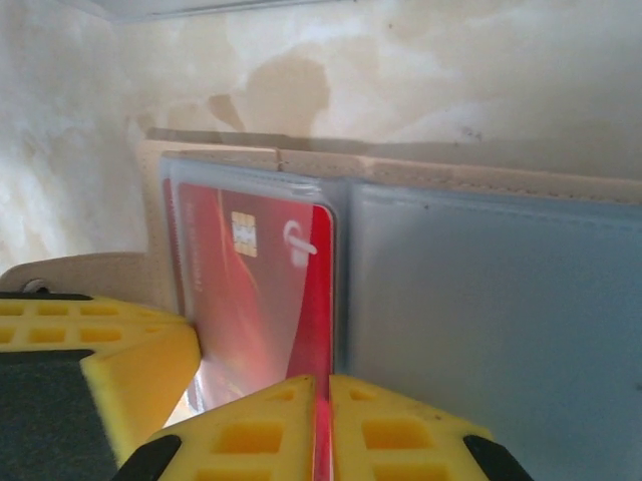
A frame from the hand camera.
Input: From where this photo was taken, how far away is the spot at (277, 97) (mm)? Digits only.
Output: 96
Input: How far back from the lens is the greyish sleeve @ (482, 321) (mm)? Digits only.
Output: 75
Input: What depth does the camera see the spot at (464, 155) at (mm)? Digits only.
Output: 75
